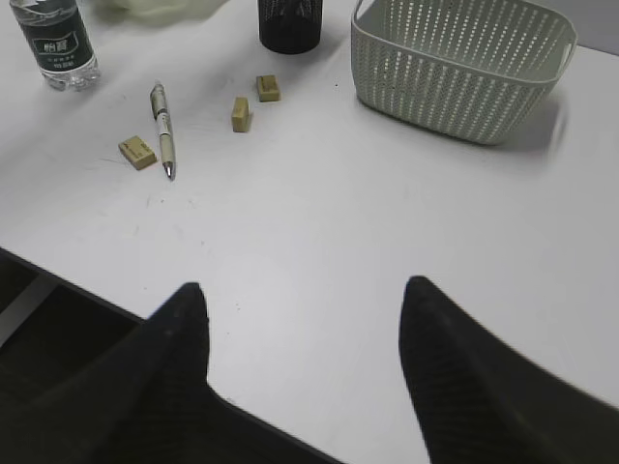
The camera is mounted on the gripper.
Robot self-check: advance 0.6 m in gripper direction; still short of the pen at pixel x=158, y=96? True or false?
False.
Given the gripper's current pointing direction, how far ahead of the fingertips is the basket at pixel x=458, y=68?
0.334 m.
how far in front of the tool tip is the yellow eraser at pixel x=133, y=149, along the approach
0.343 m.
